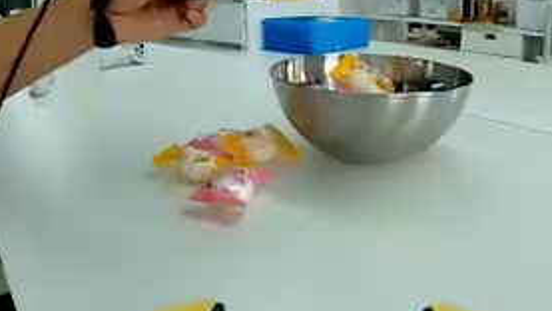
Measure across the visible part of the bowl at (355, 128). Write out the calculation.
True span ~ 16.0 cm
Opposite edges: (281, 108), (461, 108)
Apparent span = 461 - 281 = 180 px
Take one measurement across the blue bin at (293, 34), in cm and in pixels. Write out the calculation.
True span ~ 31.0 cm
Opposite edges: (264, 34), (369, 34)
Apparent span = 369 - 264 = 105 px
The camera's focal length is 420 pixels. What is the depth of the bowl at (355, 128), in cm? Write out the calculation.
Depth = focal length * true span / apparent span = 420 * 16.0 / 180 = 37.3 cm
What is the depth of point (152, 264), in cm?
24.4
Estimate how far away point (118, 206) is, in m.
0.313
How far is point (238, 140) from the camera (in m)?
0.402
